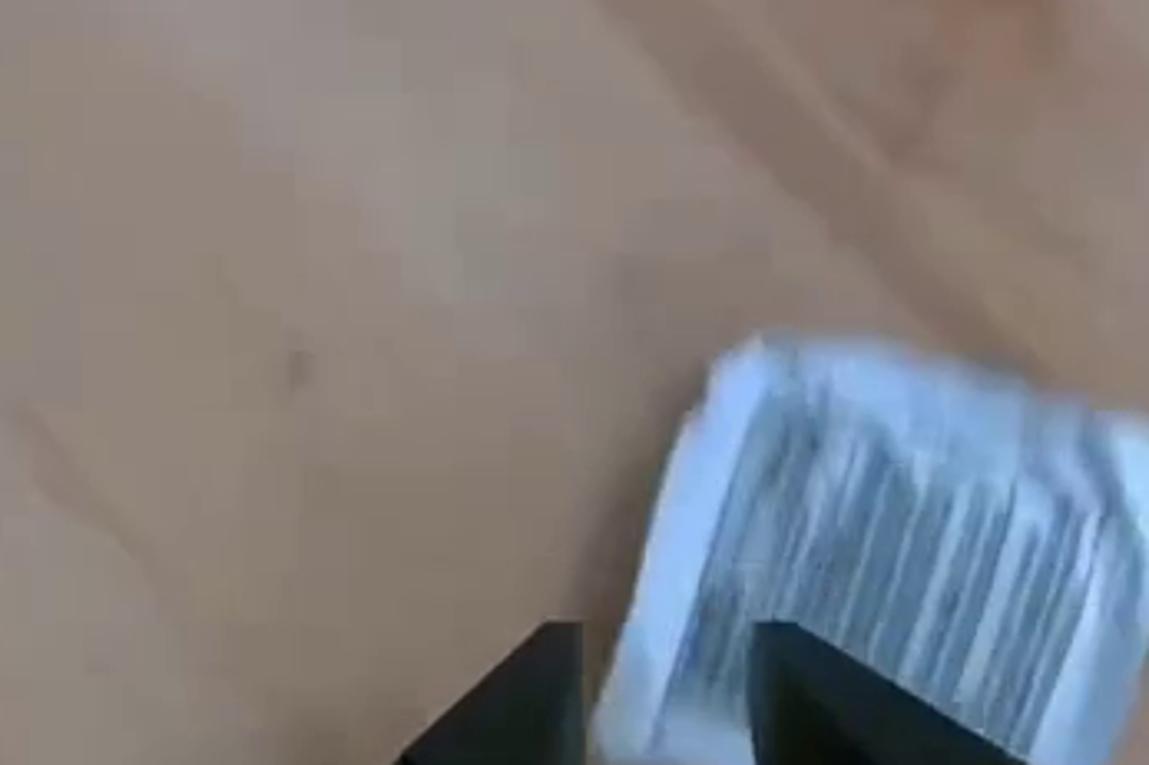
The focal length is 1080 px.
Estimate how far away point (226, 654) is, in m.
0.129
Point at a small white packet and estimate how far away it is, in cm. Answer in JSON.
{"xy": [915, 508], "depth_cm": 11.3}
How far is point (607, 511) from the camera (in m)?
0.123
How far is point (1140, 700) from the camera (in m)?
0.120
